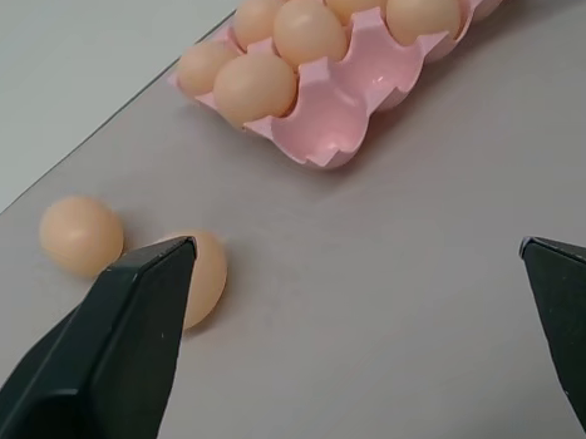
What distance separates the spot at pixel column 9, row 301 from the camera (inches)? About 11 inches
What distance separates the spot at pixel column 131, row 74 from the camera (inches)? About 15 inches
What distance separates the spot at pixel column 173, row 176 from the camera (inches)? About 12 inches
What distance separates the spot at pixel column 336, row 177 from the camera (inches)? About 10 inches
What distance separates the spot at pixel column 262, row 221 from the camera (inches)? About 10 inches
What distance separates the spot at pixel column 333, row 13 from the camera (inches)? About 11 inches
